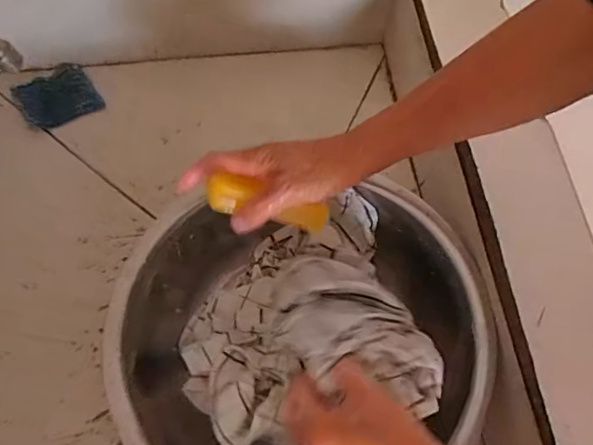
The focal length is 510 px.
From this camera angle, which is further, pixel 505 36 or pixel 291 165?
pixel 291 165

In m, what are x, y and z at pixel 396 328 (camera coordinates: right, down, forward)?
(0.086, 0.091, 0.431)

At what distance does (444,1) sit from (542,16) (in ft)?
2.028

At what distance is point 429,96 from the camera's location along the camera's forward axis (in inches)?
14.66

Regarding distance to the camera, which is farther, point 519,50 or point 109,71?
point 109,71

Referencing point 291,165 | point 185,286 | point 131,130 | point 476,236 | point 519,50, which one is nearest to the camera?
point 519,50

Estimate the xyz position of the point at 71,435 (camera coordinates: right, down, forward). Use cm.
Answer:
(-22.4, 21.3, 51.1)

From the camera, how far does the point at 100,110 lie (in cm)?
65.8

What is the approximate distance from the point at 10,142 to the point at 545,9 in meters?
0.599

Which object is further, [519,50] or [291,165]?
[291,165]

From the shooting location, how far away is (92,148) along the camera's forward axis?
64.4cm

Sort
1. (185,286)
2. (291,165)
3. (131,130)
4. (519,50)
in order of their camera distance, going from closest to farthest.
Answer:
(519,50) < (291,165) < (185,286) < (131,130)

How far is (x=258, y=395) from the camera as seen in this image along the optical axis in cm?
48.2

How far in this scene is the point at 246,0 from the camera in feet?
2.030

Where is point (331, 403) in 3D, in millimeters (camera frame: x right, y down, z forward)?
(26, 133, 370)

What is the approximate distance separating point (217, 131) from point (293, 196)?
0.278m

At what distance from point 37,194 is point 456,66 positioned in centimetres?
50.0

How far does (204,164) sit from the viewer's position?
440 millimetres

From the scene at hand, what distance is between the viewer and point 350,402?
1.204ft

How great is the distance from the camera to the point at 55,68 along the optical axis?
2.229 ft

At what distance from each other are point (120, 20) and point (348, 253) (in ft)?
1.286

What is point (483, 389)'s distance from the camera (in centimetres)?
44.1

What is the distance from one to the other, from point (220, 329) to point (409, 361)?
22.2cm
